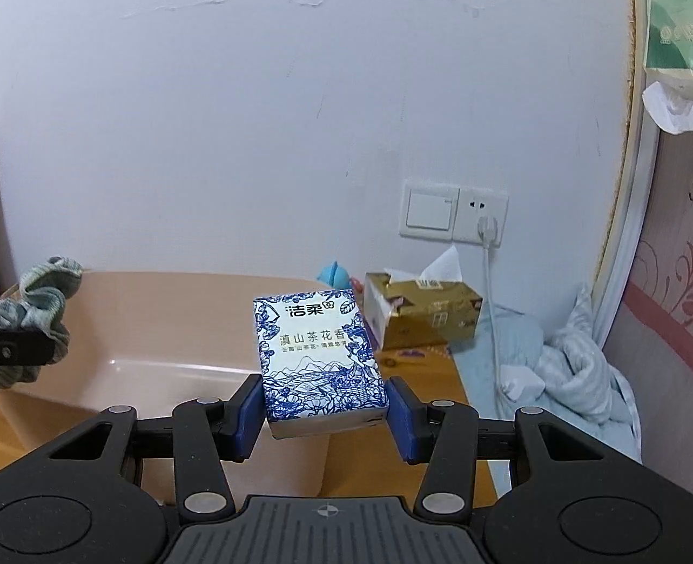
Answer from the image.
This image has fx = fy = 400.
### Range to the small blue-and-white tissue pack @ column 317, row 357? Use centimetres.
about 14.0 cm

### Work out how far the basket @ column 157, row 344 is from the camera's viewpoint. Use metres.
about 0.413 m

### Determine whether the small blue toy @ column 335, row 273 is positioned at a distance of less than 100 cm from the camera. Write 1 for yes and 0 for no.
1

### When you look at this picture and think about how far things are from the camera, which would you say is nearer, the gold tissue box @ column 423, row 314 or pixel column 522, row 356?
the gold tissue box @ column 423, row 314

